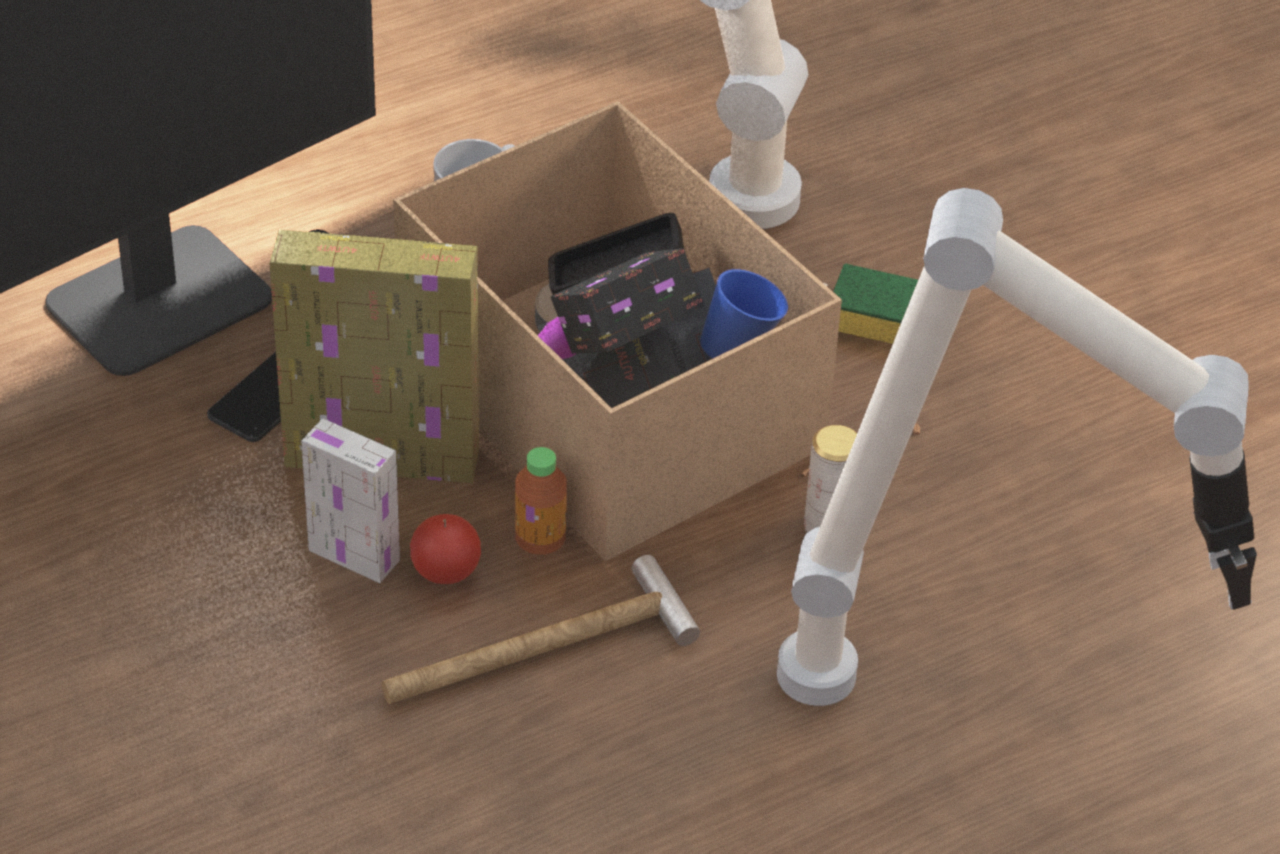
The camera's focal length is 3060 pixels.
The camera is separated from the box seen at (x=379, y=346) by 10.5 ft.
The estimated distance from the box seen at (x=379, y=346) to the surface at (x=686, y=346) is 1.1 ft.
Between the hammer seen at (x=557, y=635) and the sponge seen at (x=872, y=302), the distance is 2.0 ft.
